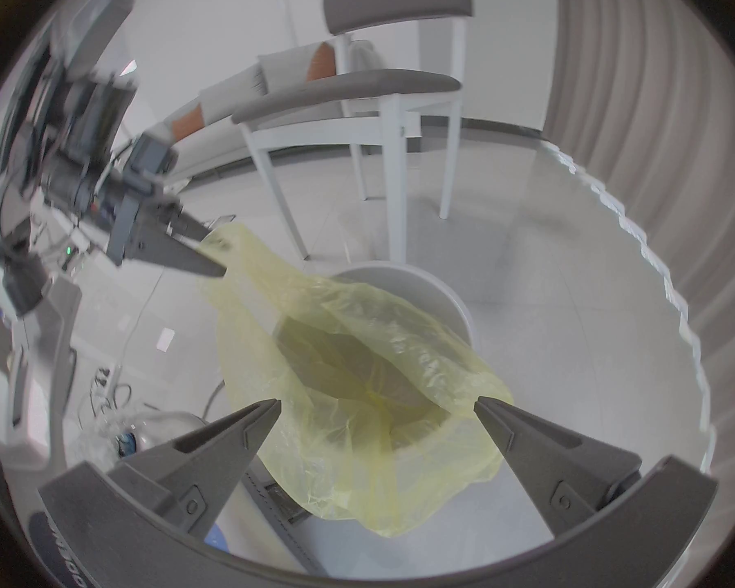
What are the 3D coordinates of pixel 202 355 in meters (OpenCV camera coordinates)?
(-0.475, 0.174, 0.505)

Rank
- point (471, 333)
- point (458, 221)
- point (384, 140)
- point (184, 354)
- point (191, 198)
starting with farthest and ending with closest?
point (191, 198) → point (458, 221) → point (184, 354) → point (384, 140) → point (471, 333)

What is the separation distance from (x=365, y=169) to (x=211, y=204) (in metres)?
1.00

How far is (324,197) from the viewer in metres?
0.90

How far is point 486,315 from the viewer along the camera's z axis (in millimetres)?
469

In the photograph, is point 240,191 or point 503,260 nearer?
point 503,260

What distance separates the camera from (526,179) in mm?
859

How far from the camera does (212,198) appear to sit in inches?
46.56

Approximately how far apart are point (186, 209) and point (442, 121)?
2164mm

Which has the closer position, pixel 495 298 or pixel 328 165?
pixel 495 298

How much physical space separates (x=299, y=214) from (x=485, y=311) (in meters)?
0.78

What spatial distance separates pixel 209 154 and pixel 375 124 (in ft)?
5.62

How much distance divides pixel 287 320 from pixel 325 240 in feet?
1.68

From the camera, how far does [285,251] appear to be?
2.323 ft

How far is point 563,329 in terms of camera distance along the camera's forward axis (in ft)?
1.34

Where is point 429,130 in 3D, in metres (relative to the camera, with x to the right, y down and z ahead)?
(0.488, -1.327, 1.428)

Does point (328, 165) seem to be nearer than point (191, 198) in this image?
Yes

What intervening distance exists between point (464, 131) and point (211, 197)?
2013 millimetres

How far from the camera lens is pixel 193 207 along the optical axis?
3.875 feet

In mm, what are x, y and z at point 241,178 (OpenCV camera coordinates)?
(-905, -822, 1285)

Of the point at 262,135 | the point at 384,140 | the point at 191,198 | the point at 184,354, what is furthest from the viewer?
the point at 191,198

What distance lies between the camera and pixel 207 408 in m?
0.42

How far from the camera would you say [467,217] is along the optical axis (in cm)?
69.5
